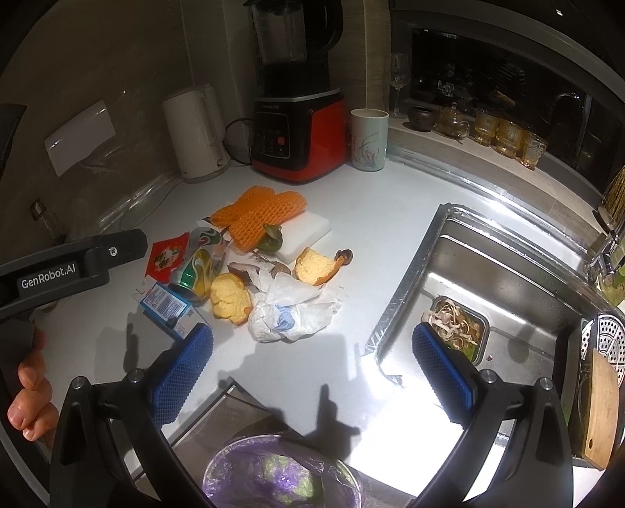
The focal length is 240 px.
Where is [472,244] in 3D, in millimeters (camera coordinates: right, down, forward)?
(357, -29, 448)

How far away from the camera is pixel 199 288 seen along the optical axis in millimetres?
295

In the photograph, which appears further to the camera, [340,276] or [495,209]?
[495,209]

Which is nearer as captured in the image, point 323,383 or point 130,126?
point 323,383

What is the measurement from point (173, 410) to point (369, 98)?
2.203ft

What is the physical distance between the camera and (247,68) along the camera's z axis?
45.1 cm

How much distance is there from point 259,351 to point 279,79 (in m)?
0.495

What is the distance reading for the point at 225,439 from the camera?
1.092ft

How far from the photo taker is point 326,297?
12.62 inches

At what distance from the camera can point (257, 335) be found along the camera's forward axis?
0.888 feet

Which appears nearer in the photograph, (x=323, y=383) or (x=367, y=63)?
(x=323, y=383)

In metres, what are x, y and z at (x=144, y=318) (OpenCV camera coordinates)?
(-0.268, 0.097, 0.311)

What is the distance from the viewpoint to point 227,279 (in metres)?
0.322

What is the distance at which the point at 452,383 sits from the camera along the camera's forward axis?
71mm

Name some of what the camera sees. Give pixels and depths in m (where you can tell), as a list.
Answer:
- food tray (457, 324): 0.464 m
- tissue (293, 309): 0.282 m
- purple liner (274, 473)
- steel sink (488, 297): 0.480 m

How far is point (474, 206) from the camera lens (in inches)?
17.09

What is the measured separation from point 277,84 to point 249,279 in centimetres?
39.9

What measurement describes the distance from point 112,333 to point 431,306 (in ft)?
2.145
